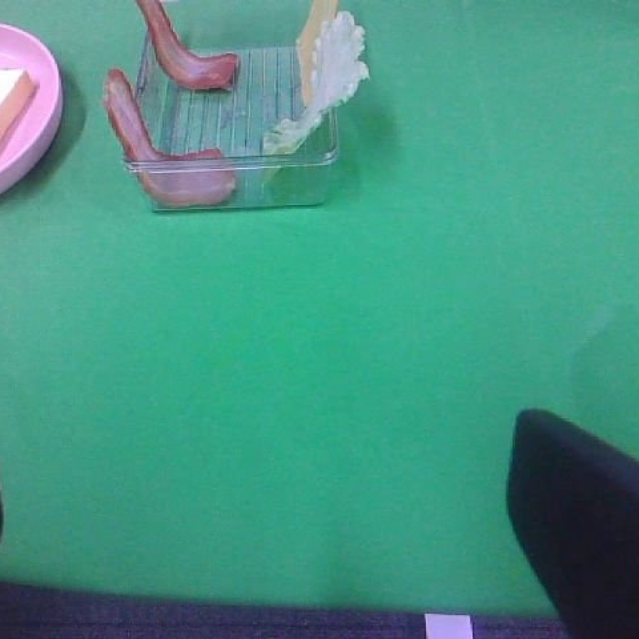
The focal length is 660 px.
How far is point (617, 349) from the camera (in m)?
0.356
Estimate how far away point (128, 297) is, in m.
0.407
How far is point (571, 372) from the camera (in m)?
0.352
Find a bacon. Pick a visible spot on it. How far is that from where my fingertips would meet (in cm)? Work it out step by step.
Where the fingertips would meet: pixel (243, 467), depth ≈ 12.0 cm
Bacon: pixel (193, 72), depth ≈ 50.9 cm
Ahead = object depth - fingertip depth = 50.9 - 12.0 = 38.9 cm
Right of the fingertips ≈ -3.7 cm
Down from the fingertips ≈ -20.1 cm
Distance = √(ahead² + right² + down²) = √(38.9² + (-3.7)² + (-20.1)²) = 43.9 cm
